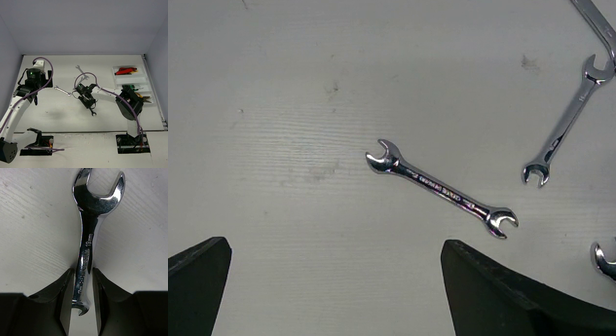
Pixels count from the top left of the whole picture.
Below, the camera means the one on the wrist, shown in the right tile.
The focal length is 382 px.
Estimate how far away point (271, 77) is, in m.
0.380
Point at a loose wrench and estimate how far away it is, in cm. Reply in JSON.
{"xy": [441, 189], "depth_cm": 36.1}
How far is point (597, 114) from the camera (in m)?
0.366
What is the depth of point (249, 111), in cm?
37.7
